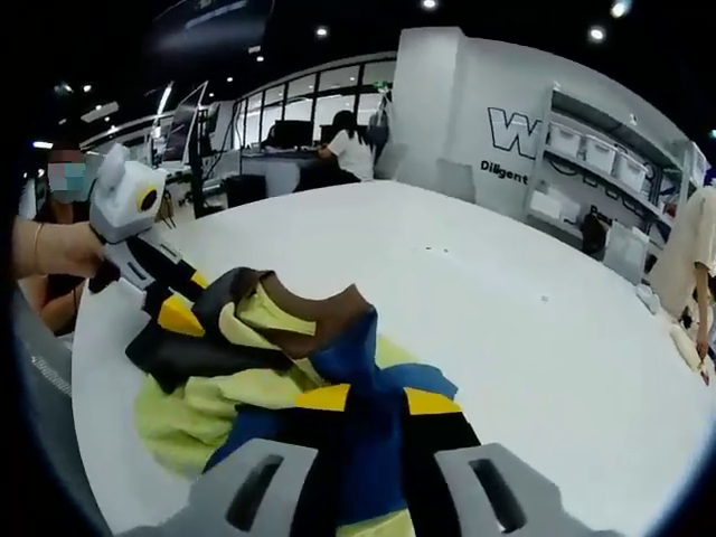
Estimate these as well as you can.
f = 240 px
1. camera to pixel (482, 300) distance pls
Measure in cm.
29.8 centimeters.
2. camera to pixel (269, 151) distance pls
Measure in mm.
2201 millimeters.
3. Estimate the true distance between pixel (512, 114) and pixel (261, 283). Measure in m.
2.705 meters.
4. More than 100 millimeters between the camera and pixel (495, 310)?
Yes.
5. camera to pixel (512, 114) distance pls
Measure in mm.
1637 millimeters.
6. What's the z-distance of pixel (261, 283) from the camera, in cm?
20.5 centimeters.
